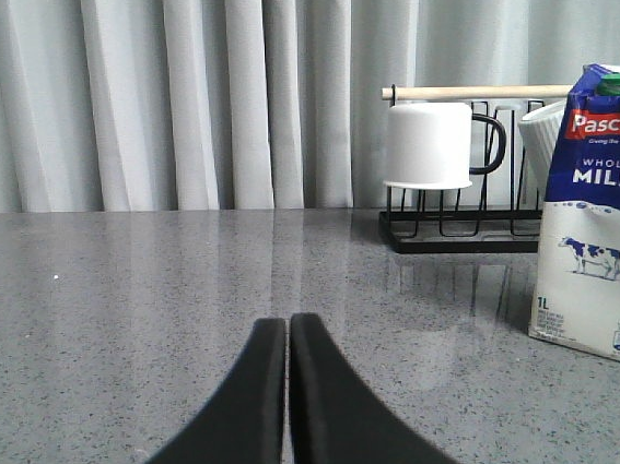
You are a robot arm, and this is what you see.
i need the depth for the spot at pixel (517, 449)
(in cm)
30.4 centimetres

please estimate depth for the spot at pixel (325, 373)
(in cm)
8.6 centimetres

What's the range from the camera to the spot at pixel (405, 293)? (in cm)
50.2 centimetres

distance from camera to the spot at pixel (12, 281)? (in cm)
52.9 centimetres

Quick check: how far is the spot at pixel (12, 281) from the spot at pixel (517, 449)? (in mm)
471 millimetres

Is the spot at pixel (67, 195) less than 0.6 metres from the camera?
no

